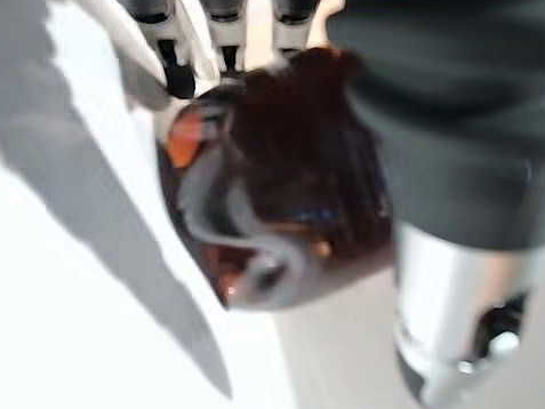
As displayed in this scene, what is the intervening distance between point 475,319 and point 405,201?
3.1cm

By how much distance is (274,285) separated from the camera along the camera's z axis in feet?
0.34

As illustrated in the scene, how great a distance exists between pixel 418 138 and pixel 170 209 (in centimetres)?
7.9

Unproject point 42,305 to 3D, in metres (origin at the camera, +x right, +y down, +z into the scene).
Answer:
(-0.046, 0.020, 0.073)

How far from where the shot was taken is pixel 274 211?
0.315 ft

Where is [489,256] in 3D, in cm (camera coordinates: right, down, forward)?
(4.0, 1.0, 6.6)

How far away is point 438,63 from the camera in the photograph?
0.05m

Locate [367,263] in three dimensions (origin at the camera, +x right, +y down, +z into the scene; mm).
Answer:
(27, 17, 102)

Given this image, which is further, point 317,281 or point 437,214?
point 317,281

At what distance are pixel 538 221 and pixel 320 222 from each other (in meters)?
0.05

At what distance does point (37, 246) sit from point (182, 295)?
0.178 ft

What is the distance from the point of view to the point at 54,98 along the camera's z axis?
90 mm

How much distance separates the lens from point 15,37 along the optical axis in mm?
83

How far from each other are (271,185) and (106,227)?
0.148 ft

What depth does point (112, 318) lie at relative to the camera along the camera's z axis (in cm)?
8.9

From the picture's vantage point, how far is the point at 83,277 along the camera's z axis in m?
0.09

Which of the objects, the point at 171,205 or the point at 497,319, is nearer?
the point at 497,319

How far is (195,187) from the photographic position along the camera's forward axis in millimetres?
103

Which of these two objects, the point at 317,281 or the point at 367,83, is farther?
the point at 317,281

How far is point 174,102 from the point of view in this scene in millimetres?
153

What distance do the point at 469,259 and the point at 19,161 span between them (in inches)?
3.65
